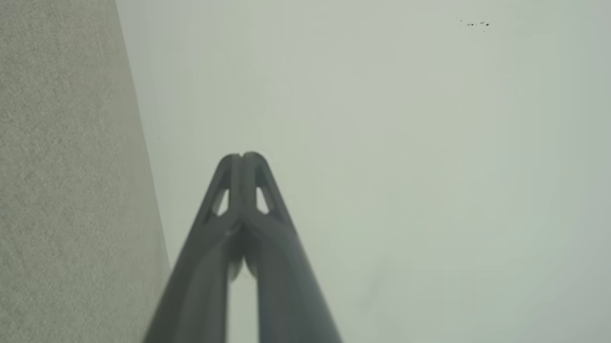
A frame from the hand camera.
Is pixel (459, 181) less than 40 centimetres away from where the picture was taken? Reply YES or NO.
NO
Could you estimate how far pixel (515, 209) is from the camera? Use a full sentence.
Along the camera's viewing axis, pixel (515, 209) is 86.5 centimetres out.
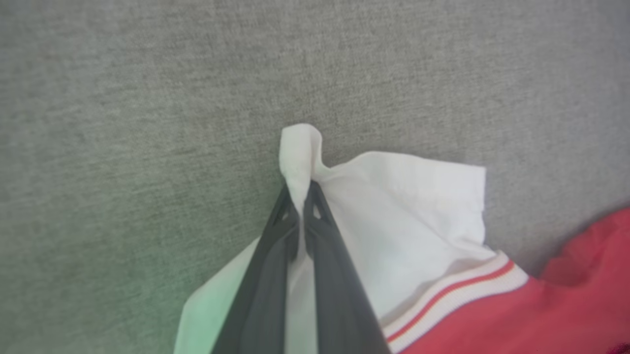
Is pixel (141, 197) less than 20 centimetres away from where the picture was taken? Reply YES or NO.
YES
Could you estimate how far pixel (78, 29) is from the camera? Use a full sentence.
Along the camera's viewing axis, pixel (78, 29) is 6.9 centimetres out.
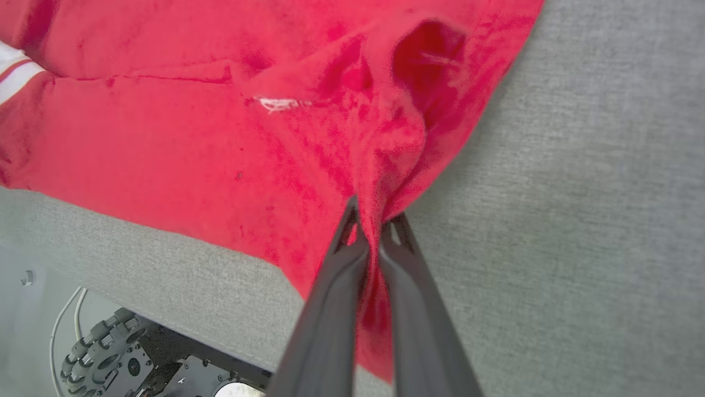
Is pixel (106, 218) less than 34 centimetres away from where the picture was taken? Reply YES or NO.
YES
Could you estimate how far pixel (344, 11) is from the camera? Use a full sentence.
Along the camera's viewing axis, pixel (344, 11) is 14.3 centimetres out.
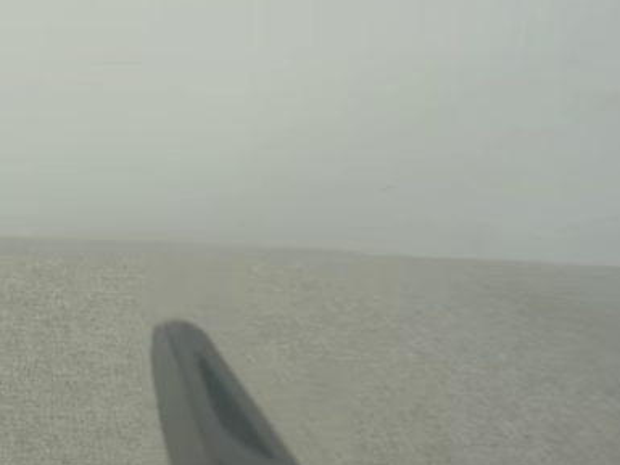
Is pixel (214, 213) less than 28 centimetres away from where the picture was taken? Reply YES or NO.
NO
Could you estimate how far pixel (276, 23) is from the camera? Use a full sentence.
Along the camera's viewing axis, pixel (276, 23) is 65.2 centimetres out.
